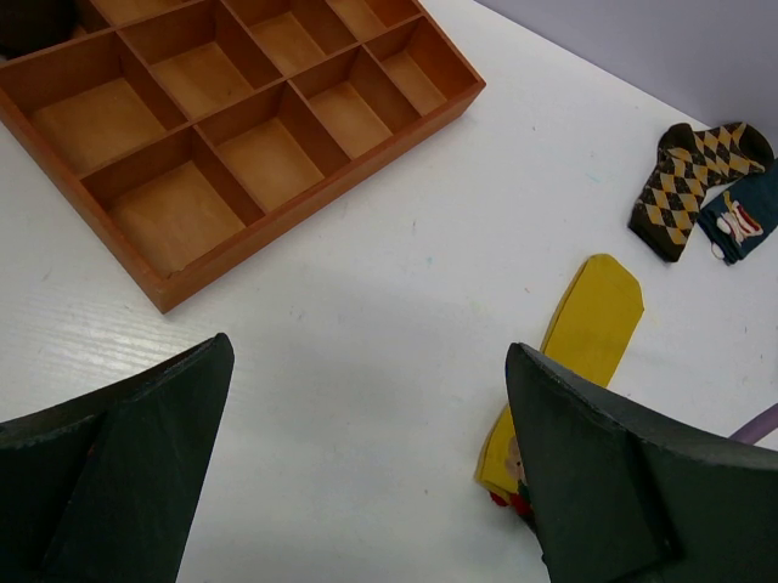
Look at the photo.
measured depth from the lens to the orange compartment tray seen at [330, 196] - 385 millimetres
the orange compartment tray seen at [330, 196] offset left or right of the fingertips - left by 43 millimetres
